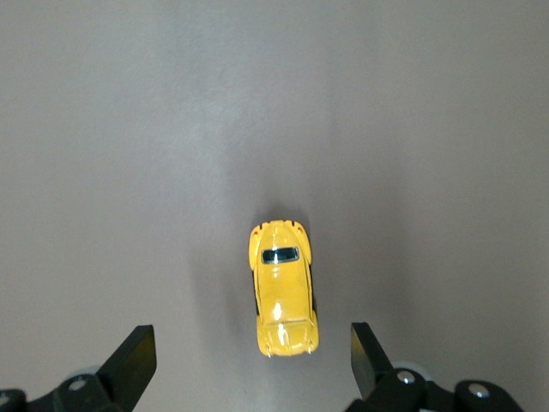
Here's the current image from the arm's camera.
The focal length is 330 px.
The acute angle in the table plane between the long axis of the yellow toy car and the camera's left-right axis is 85°.
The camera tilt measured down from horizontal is 84°.
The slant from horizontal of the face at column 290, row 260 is 24°.
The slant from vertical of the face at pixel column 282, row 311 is 82°.
